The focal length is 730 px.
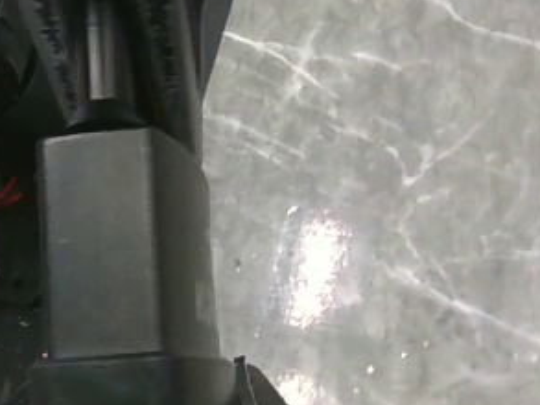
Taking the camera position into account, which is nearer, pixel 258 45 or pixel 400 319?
pixel 400 319

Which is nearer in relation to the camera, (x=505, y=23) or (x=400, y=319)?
(x=400, y=319)

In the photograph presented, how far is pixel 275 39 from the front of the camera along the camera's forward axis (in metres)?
0.419

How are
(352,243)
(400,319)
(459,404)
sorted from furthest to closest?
(352,243) → (400,319) → (459,404)

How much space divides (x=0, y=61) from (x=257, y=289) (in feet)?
0.509

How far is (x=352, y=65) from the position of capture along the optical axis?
39.8 centimetres

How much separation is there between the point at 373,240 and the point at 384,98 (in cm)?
7.8

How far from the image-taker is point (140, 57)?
0.115 meters

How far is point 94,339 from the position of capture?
0.091m

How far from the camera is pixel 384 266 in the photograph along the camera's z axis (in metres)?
0.341

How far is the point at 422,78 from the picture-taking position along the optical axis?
15.10 inches

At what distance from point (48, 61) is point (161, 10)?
2.1 centimetres

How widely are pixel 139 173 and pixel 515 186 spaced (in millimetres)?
278

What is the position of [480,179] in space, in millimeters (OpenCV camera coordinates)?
(95, -10, 350)

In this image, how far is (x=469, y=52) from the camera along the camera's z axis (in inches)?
15.12

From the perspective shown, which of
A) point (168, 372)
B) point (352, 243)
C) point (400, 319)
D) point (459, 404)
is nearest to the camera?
point (168, 372)

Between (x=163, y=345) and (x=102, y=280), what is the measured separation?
0.46 inches

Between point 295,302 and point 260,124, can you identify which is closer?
point 295,302

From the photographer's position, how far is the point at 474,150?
35.8 cm

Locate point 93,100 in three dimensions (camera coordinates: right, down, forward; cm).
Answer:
(-2.5, -1.5, 10.4)

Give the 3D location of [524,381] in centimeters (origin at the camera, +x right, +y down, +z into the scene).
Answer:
(10.3, 7.4, 30.3)

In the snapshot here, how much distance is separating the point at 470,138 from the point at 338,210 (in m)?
0.070

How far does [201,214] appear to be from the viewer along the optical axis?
11.0cm
